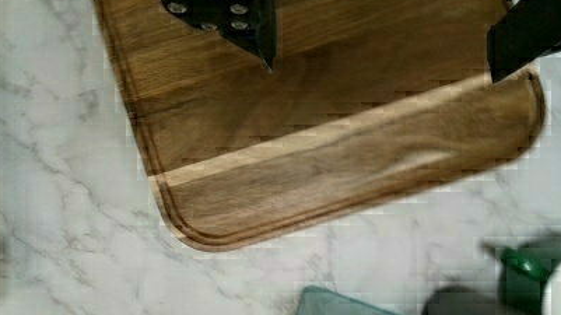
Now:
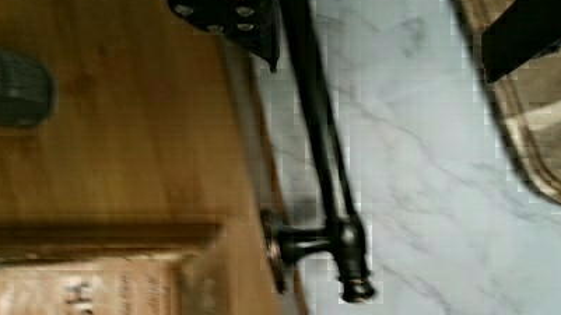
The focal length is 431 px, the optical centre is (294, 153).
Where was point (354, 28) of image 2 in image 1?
[39, 95]
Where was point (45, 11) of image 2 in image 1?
out of view
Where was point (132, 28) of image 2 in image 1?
out of view
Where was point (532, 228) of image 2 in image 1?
[178, 266]
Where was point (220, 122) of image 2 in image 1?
out of view
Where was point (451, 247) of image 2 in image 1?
[111, 281]
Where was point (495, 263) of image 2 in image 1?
[147, 296]
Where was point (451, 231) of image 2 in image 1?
[111, 268]
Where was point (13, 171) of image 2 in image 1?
out of view
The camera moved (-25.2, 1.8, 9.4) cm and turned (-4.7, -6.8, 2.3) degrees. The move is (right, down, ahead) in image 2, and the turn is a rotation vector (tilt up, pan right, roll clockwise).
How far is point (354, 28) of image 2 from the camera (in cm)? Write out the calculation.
Same point in image 1: (39, 95)
Lens distortion: small
Without the rotation = (39, 95) rotated by (4.7, 6.8, -2.3) degrees = (98, 72)
Parallax in x = 98 − 354 = -256 px
Pixels from centre = 98 − 294 = -196 px
Depth = (focal length × move right − pixels from centre × move ahead) ÷ parallax = (431 × (-25.2) − (-196) × 9.4) ÷ (-256) = (-10861.2 − (-1842.4)) ÷ (-256) = -9018.8 ÷ (-256) = 35.2 cm
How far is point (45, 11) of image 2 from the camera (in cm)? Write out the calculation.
Same point in image 1: out of view, so can't triangulate
Estimated depth ≈ 24.2 cm
